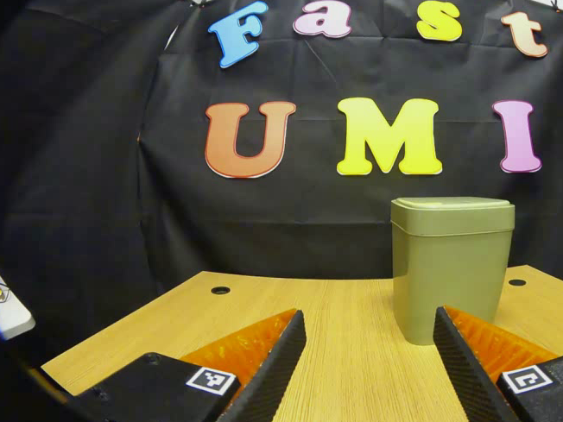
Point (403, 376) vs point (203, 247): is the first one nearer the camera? yes
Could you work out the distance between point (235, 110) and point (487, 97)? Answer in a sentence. The direct distance between point (235, 110) and point (487, 97) works out to 87.5 centimetres.
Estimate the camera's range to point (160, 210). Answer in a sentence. Point (160, 210) is at a depth of 88.6 centimetres.
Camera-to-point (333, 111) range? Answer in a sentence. The camera depth at point (333, 111) is 81.2 centimetres.
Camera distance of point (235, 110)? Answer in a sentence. From where the picture was taken, point (235, 110) is about 85.1 centimetres away.
